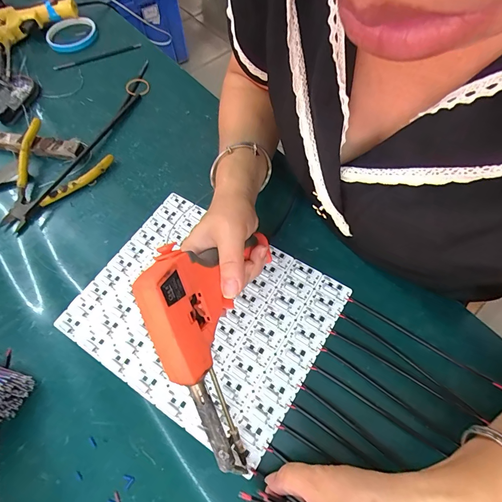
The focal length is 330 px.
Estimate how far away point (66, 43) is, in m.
0.565
